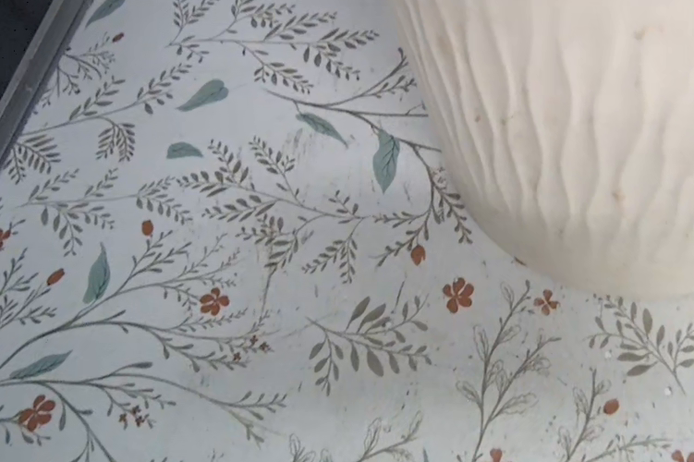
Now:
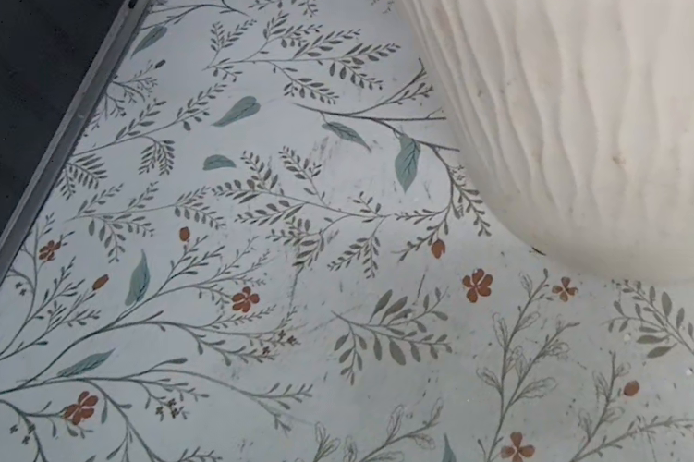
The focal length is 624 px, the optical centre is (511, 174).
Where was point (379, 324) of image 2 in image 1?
[356, 333]
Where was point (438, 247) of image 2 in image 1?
[418, 253]
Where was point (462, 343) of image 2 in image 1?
[442, 355]
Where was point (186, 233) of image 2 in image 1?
[149, 226]
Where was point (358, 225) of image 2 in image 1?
[334, 226]
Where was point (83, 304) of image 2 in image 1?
[37, 300]
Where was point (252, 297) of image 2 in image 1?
[222, 298]
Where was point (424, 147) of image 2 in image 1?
[404, 145]
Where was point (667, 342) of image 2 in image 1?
[647, 360]
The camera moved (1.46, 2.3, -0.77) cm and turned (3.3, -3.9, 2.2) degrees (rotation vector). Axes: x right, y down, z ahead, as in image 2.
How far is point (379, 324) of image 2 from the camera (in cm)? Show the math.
In image 1: (356, 333)
Lens distortion: small, but non-square pixels can throw off triangulation
Estimated depth ≈ 31.9 cm
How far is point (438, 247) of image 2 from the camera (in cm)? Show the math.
In image 1: (418, 253)
Lens distortion: small
Corrected for the turn = (418, 253) rotated by (-3.3, 3.9, -2.2) degrees = (464, 292)
Parallax in y = 292 − 247 = 45 px
Pixels from centre = 292 − 174 = 118 px
Depth = (focal length × move down − pixels from centre × move ahead) / parallax = (624 × 2.3 − 118 × (-0.77)) / 45 = (1435.2 − (-90.86)) / 45 = 1526.06 / 45 = 33.9 cm
